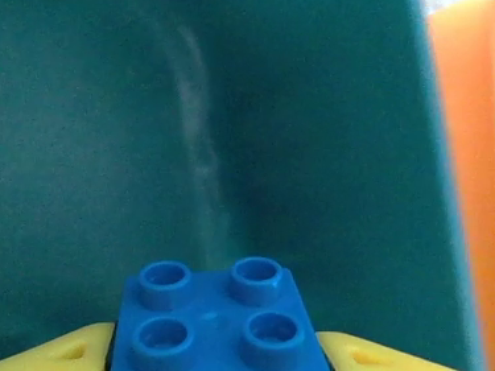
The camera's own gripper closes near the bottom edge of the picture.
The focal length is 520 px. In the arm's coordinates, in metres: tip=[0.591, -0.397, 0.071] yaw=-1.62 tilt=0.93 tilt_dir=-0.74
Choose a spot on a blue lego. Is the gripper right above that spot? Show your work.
Blue lego: pixel (214, 324)
Going straight down, the gripper lands at: (220, 356)
Offset right in the picture ~ -0.008 m
Offset up in the picture ~ 0.007 m
Picture right, in the arm's axes = (cos(yaw), sin(yaw)) = (cos(-1.62), sin(-1.62)) = (-0.049, -0.999)
Picture up, in the arm's axes = (-sin(yaw), cos(yaw)) = (0.999, -0.049)
Move = offset right * picture right + offset up * picture up = -0.008 * (-0.049, -0.999) + 0.007 * (0.999, -0.049) = (0.007, 0.008) m
Goal = tip + move = (0.591, -0.397) + (0.007, 0.008) = (0.598, -0.389) m
Distance to move = sqrt(0.007**2 + 0.008**2) = 0.011 m
Lined up (within 0.02 m)? 0.011 < 0.02, so yes
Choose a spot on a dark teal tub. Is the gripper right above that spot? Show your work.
Dark teal tub: pixel (0, 110)
Going straight down, the gripper lands at: (220, 356)
Offset right in the picture ~ -0.030 m
Offset up in the picture ~ 0.049 m
Picture right, in the arm's axes = (cos(yaw), sin(yaw)) = (cos(-1.62), sin(-1.62)) = (-0.049, -0.999)
Picture up, in the arm's axes = (-sin(yaw), cos(yaw)) = (0.999, -0.049)
Move = offset right * picture right + offset up * picture up = -0.030 * (-0.049, -0.999) + 0.049 * (0.999, -0.049) = (0.050, 0.028) m
Goal = tip + move = (0.591, -0.397) + (0.050, 0.028) = (0.641, -0.369) m
Distance to move = sqrt(0.050**2 + 0.028**2) = 0.057 m
Lined up (within 0.02 m)? 0.057 >= 0.02, so no
